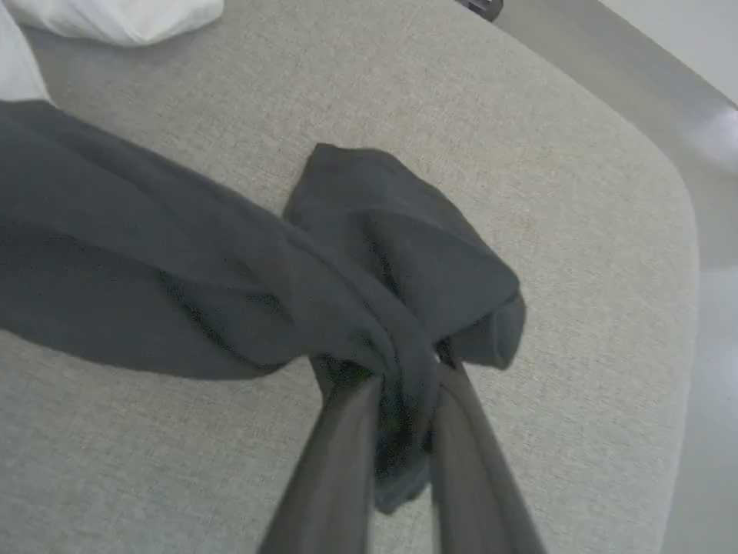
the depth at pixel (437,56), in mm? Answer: Estimated at 243mm.
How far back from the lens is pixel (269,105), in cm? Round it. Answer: Approximately 19cm.
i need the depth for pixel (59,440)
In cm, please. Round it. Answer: Maybe 14cm.
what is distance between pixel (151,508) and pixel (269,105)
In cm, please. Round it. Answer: Around 18cm.
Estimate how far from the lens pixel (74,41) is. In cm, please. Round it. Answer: 17cm.
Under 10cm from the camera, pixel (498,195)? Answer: No.
